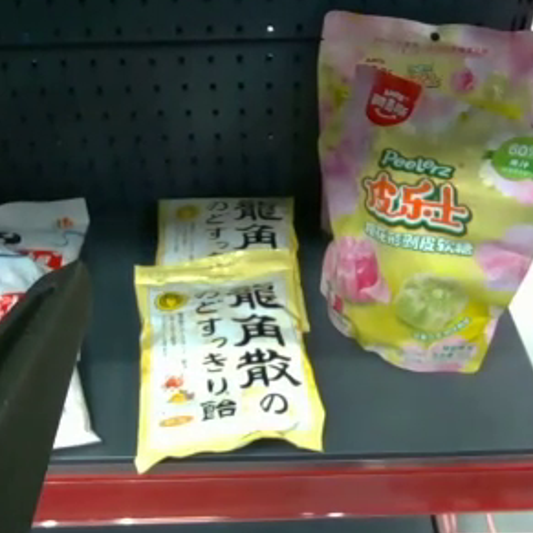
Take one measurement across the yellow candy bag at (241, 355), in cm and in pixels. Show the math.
Real size ≈ 11.3 cm
Opposite edges: (142, 367), (302, 348)
Size in the image = √((302 - 142)² + (367 - 348)²) = 161 px
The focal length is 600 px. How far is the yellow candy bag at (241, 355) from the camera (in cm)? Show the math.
Distance = focal length × real size / size in the image = 600 × 11.3 / 161 = 42.1 cm
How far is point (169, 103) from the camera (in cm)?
50.6
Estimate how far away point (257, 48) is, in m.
0.477
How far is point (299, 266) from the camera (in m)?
0.523
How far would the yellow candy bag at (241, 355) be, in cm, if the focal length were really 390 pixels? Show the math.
Distance = focal length × real size / size in the image = 390 × 11.3 / 161 = 27.4 cm
